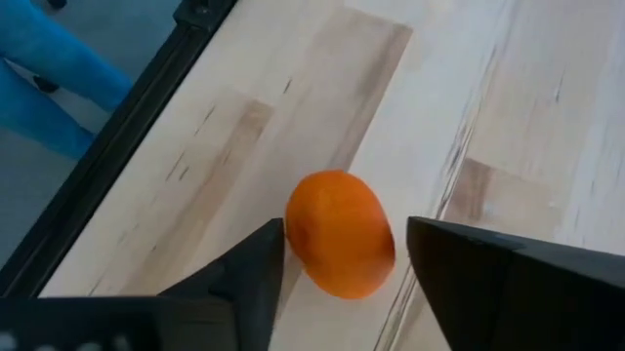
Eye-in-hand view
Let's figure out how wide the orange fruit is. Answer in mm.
33 millimetres
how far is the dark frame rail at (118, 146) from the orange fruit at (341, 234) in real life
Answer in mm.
116 millimetres
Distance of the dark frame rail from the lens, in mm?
147 millimetres
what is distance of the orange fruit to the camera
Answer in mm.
99 millimetres
